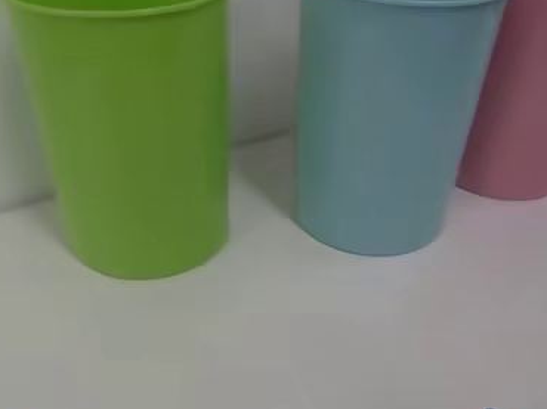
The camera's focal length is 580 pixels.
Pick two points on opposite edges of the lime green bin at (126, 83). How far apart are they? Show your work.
Real size ≈ 13.9 cm
Edges: (39, 116), (226, 116)
Apparent size = 226 - 39 = 187 px
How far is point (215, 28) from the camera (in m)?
0.400
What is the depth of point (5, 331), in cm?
45.7
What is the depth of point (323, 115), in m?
0.468
